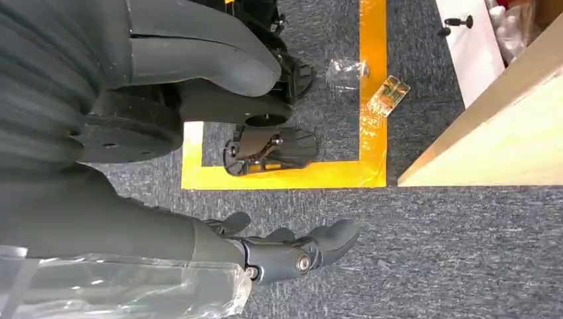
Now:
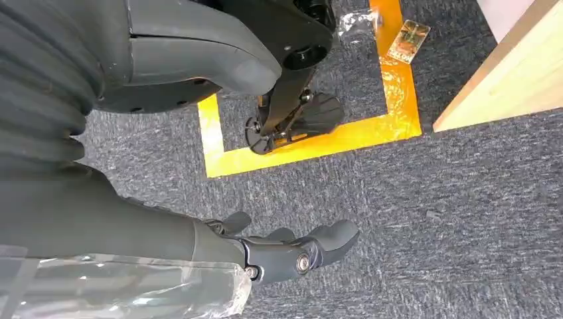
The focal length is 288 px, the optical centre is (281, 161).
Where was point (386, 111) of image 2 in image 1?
[357, 158]
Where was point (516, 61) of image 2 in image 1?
[442, 165]
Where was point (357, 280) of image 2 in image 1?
[304, 313]
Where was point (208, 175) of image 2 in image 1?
[182, 186]
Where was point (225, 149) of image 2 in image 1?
[202, 164]
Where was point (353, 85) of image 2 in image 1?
[332, 127]
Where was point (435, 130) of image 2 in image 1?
[399, 184]
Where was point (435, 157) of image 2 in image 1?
[394, 210]
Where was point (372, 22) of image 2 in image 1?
[359, 71]
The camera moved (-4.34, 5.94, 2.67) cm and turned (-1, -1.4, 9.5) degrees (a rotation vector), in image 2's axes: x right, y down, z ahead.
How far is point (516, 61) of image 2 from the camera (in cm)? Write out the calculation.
Same point in image 1: (442, 165)
Lens distortion: small
With the camera's turn undone = (442, 165) rotated by (1, 1.4, -9.5) degrees = (449, 132)
Parallax in y = 132 - 61 = 71 px
Pixels from centre = 132 - 161 = -29 px
Depth = (focal length × move down - pixels from centre × move ahead) / parallax = (288 × 5.94 - (-29) × 2.67) / 71 = (1710.72 - (-77.43)) / 71 = 1788.15 / 71 = 25.2 cm
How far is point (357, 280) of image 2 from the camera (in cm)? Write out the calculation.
Same point in image 1: (304, 313)
Lens distortion: small
With the camera's turn undone = (304, 313) rotated by (1, 1.4, -9.5) degrees = (335, 301)
Parallax in x = 335 - 357 = -22 px
Pixels from centre = 335 - 281 = 54 px
Depth = (focal length × move right - pixels from centre × move ahead) / parallax = (288 × (-4.34) - 54 × 2.67) / (-22) = (-1249.92 - 144.18) / (-22) = -1394.1 / (-22) = 63.4 cm
